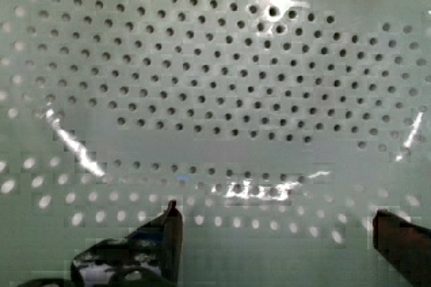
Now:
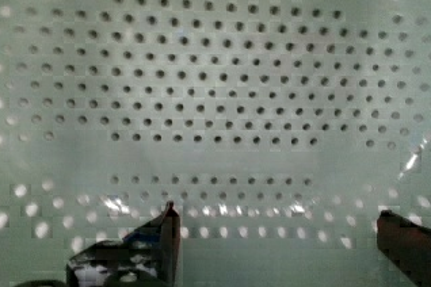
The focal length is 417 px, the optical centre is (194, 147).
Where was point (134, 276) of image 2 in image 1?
on the gripper
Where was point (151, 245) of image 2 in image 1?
on the gripper
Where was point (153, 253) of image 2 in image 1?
on the gripper
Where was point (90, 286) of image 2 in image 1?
on the gripper
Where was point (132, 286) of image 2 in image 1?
on the gripper
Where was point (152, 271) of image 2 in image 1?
on the gripper
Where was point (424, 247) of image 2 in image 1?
on the gripper
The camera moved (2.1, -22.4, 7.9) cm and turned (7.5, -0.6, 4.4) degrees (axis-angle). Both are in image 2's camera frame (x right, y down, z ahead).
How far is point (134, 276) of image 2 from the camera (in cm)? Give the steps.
Match in image 1: it moves with the camera, so can't triangulate
Depth by eye ≈ 10.3 cm
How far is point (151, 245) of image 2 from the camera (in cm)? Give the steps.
Match in image 1: it moves with the camera, so can't triangulate
Depth by eye ≈ 12.3 cm
